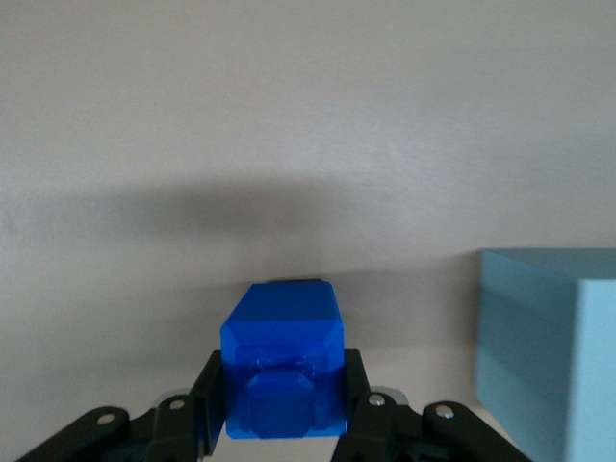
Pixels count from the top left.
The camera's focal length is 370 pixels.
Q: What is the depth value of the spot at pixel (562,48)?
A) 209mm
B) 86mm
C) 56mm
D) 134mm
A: A)
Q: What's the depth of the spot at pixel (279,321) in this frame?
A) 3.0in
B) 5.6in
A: B)
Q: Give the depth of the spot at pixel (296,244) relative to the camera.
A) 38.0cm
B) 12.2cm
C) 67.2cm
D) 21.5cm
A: D)
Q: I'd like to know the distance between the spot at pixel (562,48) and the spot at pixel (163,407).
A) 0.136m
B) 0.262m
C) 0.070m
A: B)
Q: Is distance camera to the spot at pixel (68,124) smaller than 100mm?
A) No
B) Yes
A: A)
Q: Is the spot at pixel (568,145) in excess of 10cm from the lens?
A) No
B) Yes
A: B)
